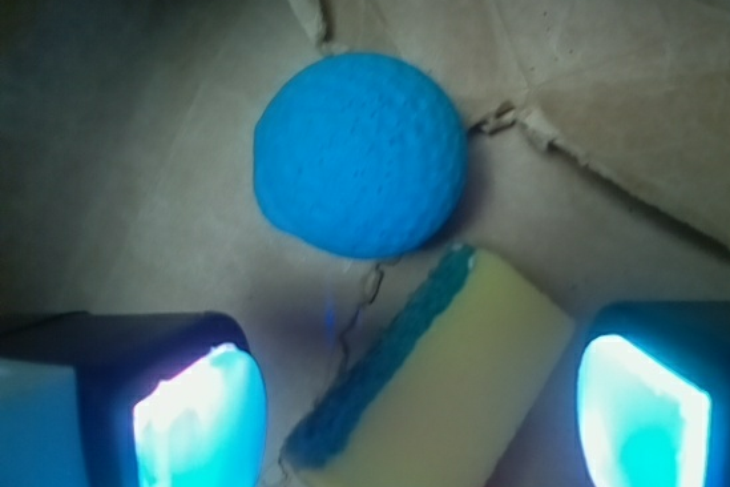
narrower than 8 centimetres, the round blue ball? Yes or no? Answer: yes
